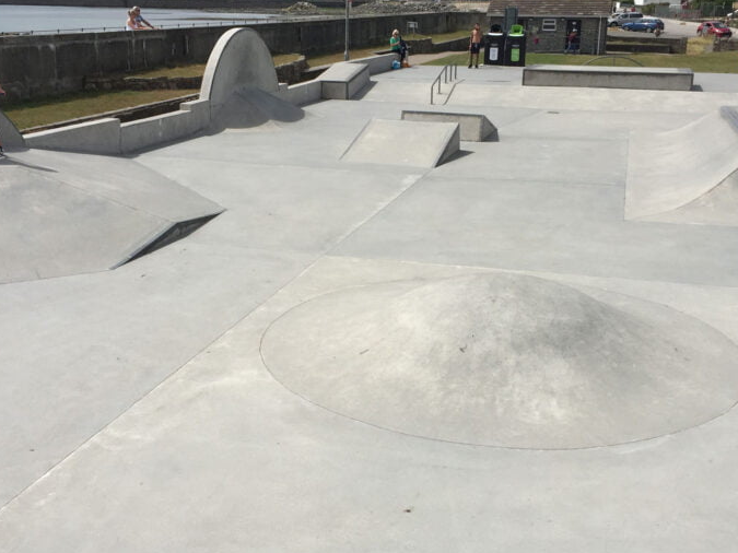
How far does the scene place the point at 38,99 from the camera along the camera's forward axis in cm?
2207

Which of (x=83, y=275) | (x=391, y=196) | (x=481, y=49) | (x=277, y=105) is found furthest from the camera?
(x=481, y=49)

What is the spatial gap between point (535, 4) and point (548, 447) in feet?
125

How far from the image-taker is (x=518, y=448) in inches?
229

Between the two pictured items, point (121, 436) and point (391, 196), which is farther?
point (391, 196)

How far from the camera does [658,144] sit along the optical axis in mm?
17427

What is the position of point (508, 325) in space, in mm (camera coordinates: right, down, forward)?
(1143, 397, 6838)

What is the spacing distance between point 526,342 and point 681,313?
2.44 m

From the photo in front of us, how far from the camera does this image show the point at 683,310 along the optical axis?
331 inches

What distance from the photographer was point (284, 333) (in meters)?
7.63

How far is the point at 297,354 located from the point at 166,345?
1.21 meters

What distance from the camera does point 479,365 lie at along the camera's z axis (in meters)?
6.58

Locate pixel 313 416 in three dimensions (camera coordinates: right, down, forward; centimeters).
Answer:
(-41, 104, 619)

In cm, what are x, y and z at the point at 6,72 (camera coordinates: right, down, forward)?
(-908, -510, 2083)

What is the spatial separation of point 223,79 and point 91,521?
1540cm

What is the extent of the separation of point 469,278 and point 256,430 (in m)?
2.57

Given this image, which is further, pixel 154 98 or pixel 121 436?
pixel 154 98

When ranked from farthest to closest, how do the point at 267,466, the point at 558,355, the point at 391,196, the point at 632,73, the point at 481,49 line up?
the point at 481,49 → the point at 632,73 → the point at 391,196 → the point at 558,355 → the point at 267,466

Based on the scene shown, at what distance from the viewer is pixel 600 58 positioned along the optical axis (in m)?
35.9

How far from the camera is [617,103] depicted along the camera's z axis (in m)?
23.2

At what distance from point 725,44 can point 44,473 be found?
49434mm

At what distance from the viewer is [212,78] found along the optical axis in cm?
1858

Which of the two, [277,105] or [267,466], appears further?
[277,105]
